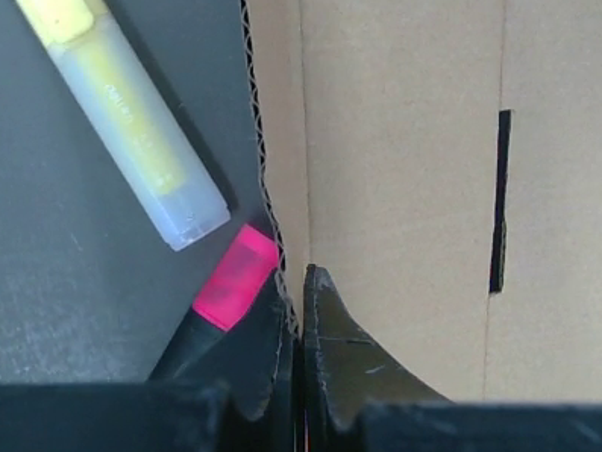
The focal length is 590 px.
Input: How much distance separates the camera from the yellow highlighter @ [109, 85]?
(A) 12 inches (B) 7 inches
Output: (B) 7 inches
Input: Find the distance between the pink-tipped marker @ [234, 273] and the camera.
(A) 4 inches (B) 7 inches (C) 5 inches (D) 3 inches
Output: (B) 7 inches
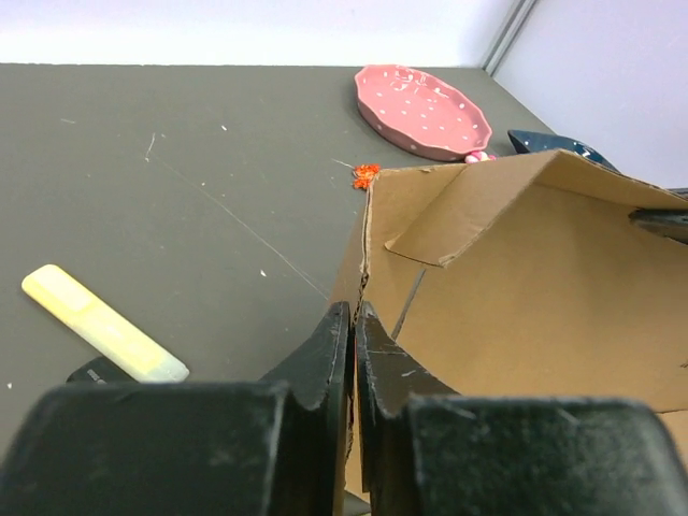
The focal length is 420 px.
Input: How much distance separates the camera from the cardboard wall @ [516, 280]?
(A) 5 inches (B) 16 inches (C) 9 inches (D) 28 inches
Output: (C) 9 inches
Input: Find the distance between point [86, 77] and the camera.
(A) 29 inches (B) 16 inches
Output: (B) 16 inches
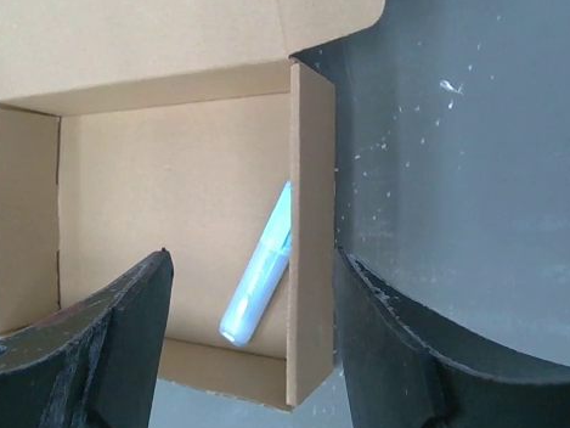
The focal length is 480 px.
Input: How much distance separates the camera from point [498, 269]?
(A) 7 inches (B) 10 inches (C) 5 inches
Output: (B) 10 inches
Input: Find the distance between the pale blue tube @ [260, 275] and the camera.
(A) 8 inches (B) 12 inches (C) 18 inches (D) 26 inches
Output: (B) 12 inches
